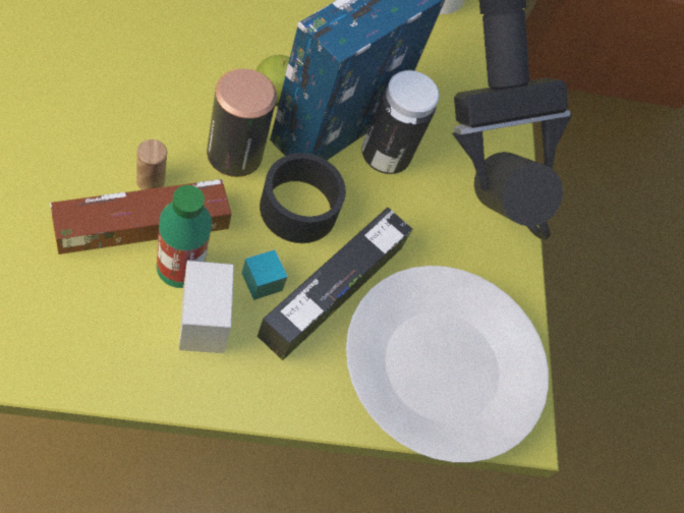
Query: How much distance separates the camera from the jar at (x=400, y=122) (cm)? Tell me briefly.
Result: It's about 101 centimeters away.
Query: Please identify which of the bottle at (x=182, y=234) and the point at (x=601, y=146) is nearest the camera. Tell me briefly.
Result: It looks like the bottle at (x=182, y=234) is nearer.
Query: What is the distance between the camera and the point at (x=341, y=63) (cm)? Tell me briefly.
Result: 90 centimeters or so.
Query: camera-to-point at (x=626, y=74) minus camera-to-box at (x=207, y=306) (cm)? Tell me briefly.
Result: Close to 139 centimeters.
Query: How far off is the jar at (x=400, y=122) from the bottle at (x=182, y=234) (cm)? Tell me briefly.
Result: I get 28 centimeters.
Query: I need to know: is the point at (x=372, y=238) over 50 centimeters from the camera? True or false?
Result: true
